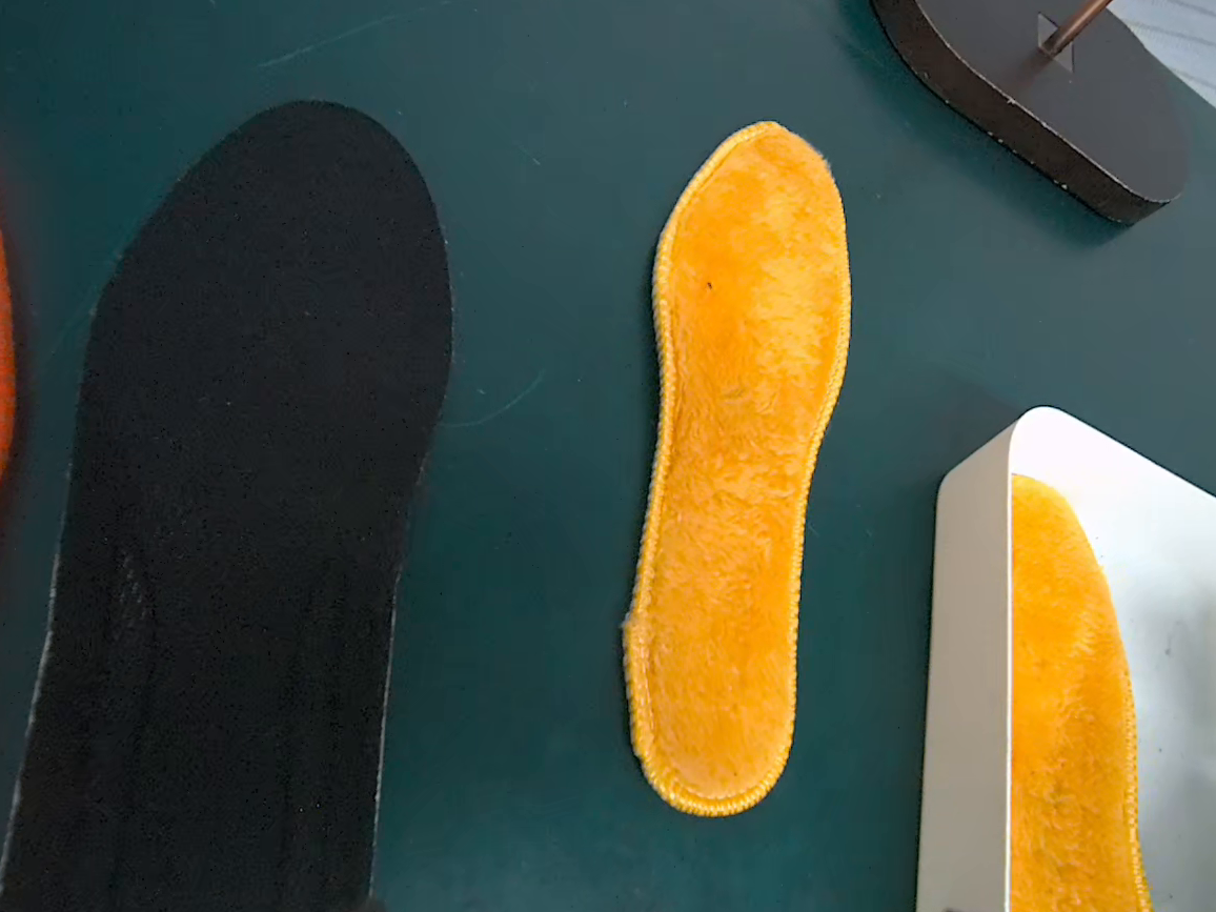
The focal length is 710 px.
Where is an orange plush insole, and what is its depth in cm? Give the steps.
Location: (753, 247)
Opposite edges: (709, 814), (766, 123)
Size in pixels = sqrt((766 - 709)^2 + (814 - 123)^2) = 693 px
Real size ≈ 23.6 cm
Depth = focal length * real size / size in pixels = 710 * 23.6 / 693 = 24.2 cm
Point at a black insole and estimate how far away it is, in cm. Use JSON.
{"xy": [191, 834], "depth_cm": 14.7}
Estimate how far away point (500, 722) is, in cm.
18.5
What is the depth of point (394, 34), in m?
0.22
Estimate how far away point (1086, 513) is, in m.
0.29
